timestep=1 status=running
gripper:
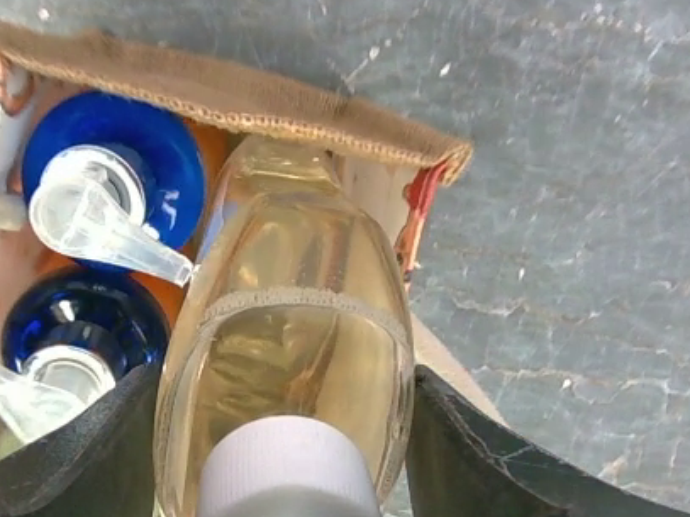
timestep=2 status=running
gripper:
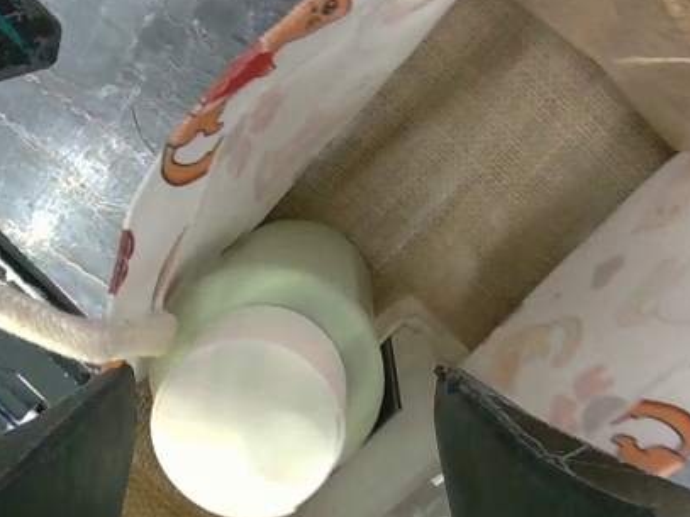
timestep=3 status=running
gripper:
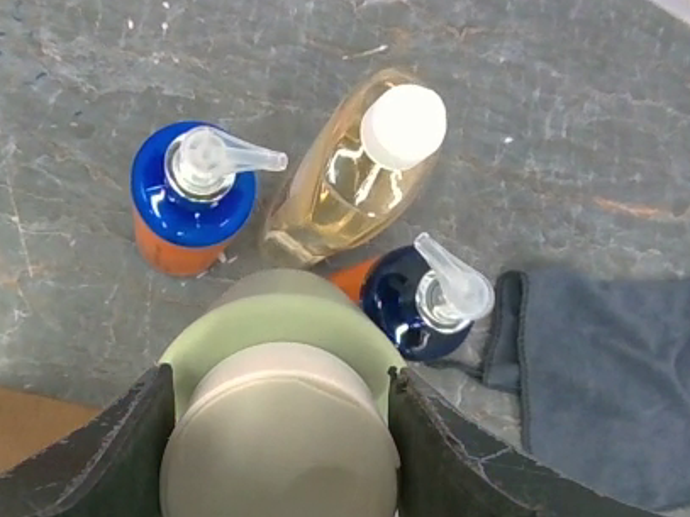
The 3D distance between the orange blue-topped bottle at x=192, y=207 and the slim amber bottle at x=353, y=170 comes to 7 cm.
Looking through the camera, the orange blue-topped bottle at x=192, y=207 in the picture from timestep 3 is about 27 cm away.
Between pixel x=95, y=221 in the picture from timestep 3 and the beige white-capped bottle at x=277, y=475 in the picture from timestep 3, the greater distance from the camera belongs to pixel x=95, y=221 in the picture from timestep 3.
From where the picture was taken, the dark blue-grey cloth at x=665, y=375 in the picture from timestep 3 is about 48 cm away.
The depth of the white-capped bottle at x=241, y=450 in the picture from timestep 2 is 15 cm.
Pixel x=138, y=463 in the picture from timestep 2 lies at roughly 18 cm from the camera.
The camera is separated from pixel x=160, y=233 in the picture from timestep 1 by 19 cm.
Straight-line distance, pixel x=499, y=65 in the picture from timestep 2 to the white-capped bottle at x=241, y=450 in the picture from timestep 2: 21 cm.
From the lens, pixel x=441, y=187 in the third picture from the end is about 35 cm away.
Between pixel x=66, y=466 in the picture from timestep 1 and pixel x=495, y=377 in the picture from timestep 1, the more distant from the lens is pixel x=495, y=377 in the picture from timestep 1.
